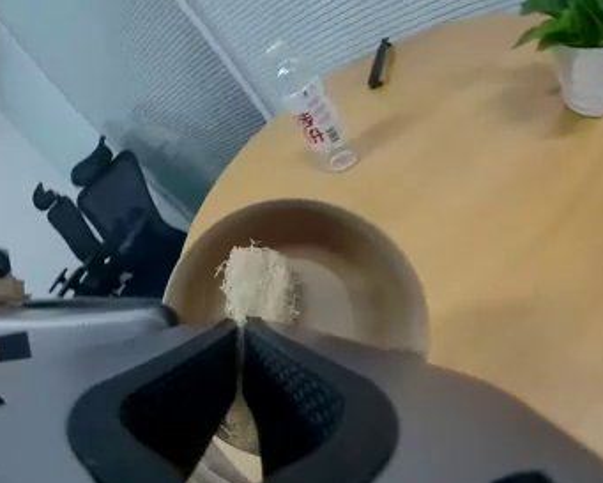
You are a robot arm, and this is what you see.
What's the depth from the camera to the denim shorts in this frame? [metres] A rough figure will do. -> not in frame
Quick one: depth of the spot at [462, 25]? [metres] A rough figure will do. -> 0.51
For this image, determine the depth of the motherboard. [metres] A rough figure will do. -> not found
